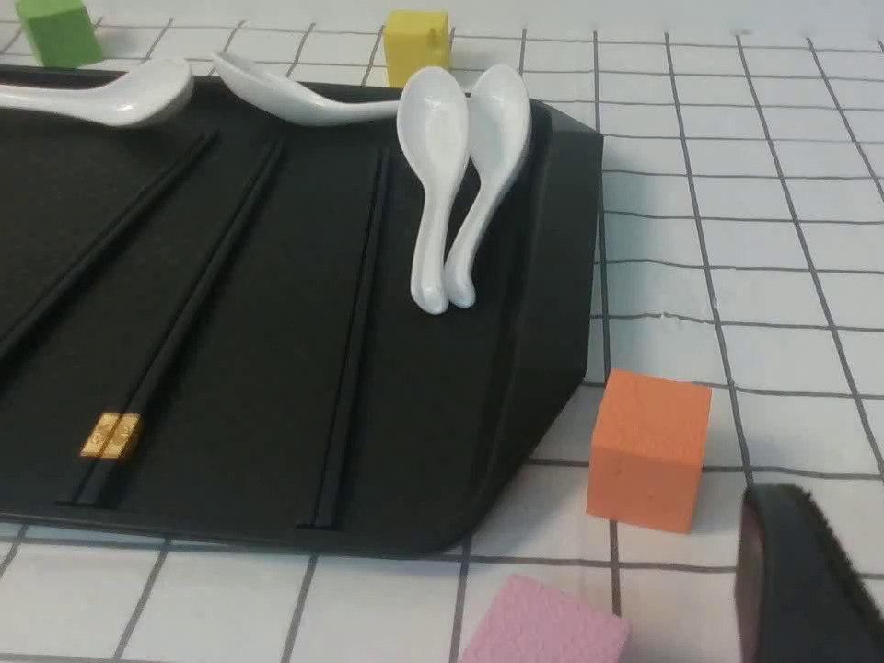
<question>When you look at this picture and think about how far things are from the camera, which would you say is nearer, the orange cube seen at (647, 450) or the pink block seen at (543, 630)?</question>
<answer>pink block</answer>
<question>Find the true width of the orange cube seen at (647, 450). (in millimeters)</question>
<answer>37</answer>
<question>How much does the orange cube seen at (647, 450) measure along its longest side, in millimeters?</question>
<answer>53</answer>
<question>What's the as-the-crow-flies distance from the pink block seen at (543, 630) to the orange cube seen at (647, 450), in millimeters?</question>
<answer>69</answer>
